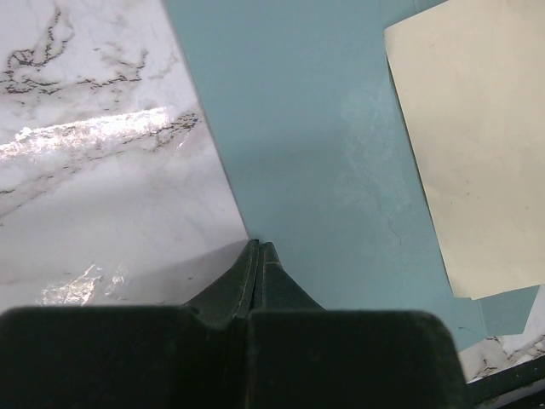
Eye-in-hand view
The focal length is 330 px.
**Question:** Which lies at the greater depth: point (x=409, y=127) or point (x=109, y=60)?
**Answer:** point (x=409, y=127)

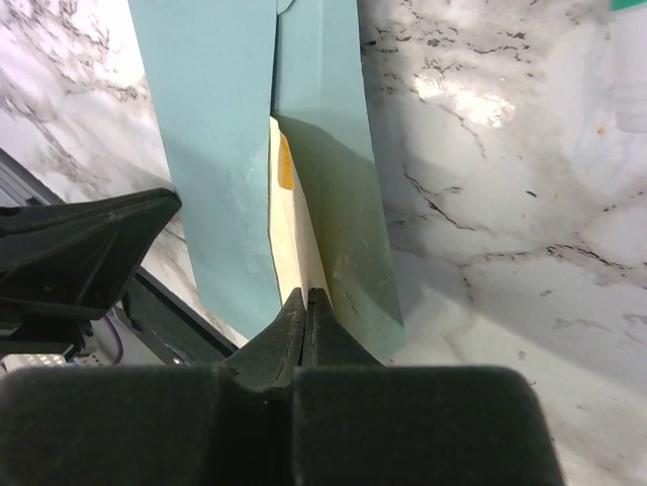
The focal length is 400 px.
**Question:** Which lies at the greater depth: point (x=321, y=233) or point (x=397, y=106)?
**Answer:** point (x=321, y=233)

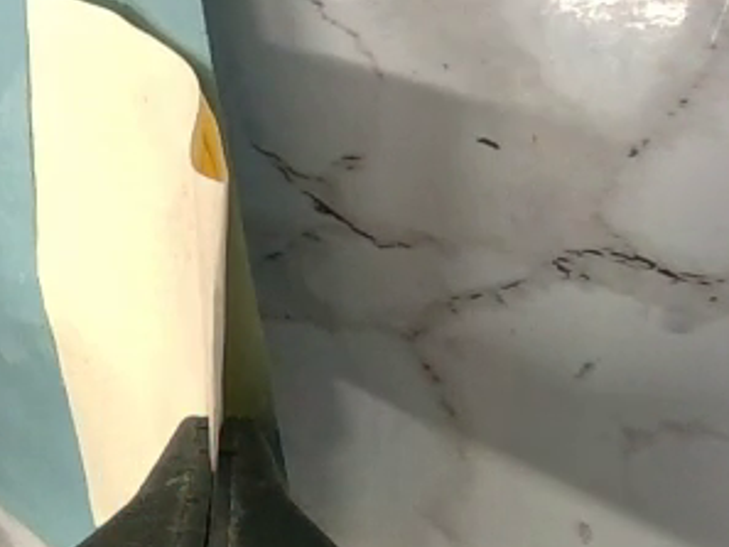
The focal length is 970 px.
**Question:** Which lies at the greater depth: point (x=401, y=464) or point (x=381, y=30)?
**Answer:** point (x=401, y=464)

